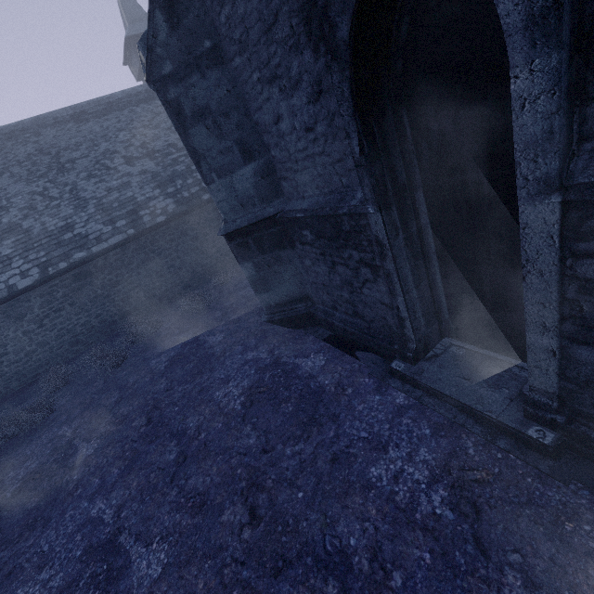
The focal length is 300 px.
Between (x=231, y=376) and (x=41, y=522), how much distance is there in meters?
3.52

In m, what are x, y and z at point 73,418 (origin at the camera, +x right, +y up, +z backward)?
(-5.28, -2.87, -7.03)

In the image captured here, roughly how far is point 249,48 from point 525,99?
346 centimetres

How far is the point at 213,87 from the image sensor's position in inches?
177

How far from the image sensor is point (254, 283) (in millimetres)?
6137

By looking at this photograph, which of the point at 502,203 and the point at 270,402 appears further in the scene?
the point at 270,402

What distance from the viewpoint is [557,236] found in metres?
2.01

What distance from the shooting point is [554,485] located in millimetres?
2578

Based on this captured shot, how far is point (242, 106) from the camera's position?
4543 millimetres

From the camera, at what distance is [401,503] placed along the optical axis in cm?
292

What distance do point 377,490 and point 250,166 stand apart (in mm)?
4899

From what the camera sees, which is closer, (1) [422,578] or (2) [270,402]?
(1) [422,578]

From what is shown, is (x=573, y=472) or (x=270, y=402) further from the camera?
(x=270, y=402)

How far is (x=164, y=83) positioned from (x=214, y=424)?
5470 mm

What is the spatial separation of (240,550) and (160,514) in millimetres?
1427

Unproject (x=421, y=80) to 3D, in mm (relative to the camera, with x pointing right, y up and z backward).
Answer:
(1124, 1951, -2674)

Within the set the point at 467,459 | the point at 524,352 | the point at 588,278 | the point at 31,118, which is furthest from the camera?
the point at 31,118

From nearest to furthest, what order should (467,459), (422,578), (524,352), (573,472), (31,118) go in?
(422,578) < (573,472) < (467,459) < (524,352) < (31,118)

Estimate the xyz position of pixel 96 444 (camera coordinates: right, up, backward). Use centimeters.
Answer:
(-389, -286, -577)

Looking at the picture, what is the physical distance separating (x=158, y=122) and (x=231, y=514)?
662 inches

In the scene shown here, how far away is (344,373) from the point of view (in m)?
4.75

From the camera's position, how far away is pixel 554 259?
2.10 m

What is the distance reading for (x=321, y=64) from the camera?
3.06 meters
